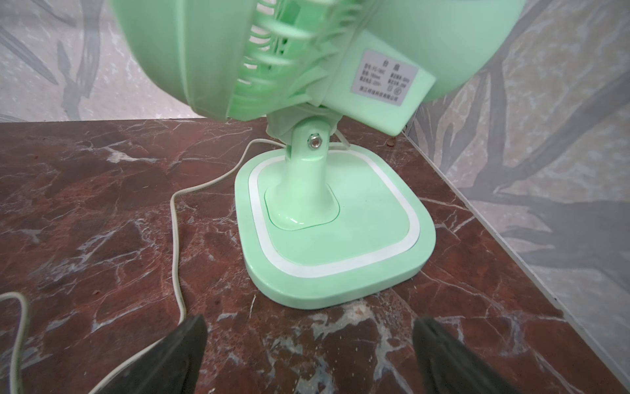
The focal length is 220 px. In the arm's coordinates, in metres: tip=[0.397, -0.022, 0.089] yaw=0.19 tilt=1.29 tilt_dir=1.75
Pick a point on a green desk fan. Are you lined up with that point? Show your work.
Green desk fan: at (237, 76)
Going straight down, the gripper lands at: (302, 374)
Error right in the image ≈ -0.025 m
Error up in the image ≈ 0.035 m
Image right, in the arm's axes = (cos(yaw), sin(yaw)) = (cos(0.19), sin(0.19)) = (0.982, 0.189)
Image up, in the arm's axes = (-sin(yaw), cos(yaw)) = (-0.189, 0.982)
Move = error right · image right + error up · image up = -0.025 · (0.982, 0.189) + 0.035 · (-0.189, 0.982) = (-0.031, 0.030) m
Target = tip + move = (0.397, -0.022) + (-0.031, 0.030) = (0.366, 0.008) m
Length of the move = √((-0.031)² + 0.030²) = 0.043 m
Lined up (within 0.02 m)? 0.043 ≥ 0.02, so no
